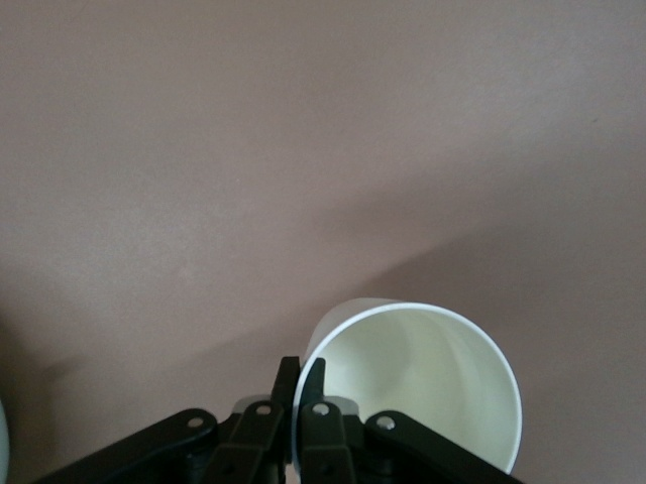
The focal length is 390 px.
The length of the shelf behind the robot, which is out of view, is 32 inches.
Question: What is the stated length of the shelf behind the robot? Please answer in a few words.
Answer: 32 inches

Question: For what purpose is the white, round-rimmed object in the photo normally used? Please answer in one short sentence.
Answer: It is normally used for holding beverages to drink.

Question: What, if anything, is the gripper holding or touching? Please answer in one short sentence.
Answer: The gripper is holding a white cup by its rim.

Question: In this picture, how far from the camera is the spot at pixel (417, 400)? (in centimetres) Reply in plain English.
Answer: Relative to the camera, the spot at pixel (417, 400) sits at a depth of 19.5 cm.

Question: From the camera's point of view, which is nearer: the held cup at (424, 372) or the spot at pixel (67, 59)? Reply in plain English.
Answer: Looking at the held cup at (424, 372) and the spot at pixel (67, 59), what sits nearer the lens is the held cup at (424, 372).

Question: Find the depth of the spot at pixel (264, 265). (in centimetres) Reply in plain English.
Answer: Along the camera's viewing axis, the spot at pixel (264, 265) is 30.2 cm out.

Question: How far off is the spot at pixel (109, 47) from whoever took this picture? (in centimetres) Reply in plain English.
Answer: Relative to the camera, the spot at pixel (109, 47) sits at a depth of 28.7 cm.

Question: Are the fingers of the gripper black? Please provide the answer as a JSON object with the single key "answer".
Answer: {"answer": "yes"}

